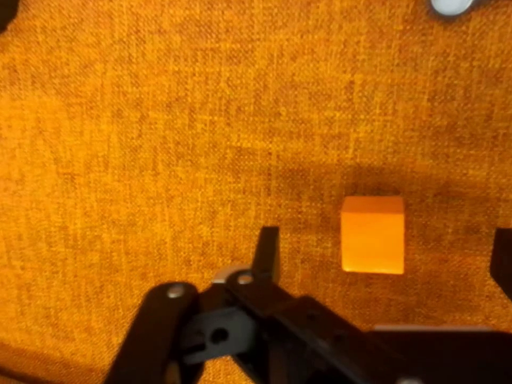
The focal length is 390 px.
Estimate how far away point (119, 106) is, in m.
0.183
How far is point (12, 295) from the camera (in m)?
0.228
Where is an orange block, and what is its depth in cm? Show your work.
Location: (373, 235)
Endpoints: (372, 196), (372, 273)
Size in pixels = 273 − 196 = 77 px
Physical size ≈ 3.2 cm
Depth = focal length × physical size / size in pixels = 390 × 3.2 / 77 = 16.2 cm
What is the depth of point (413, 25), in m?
0.153
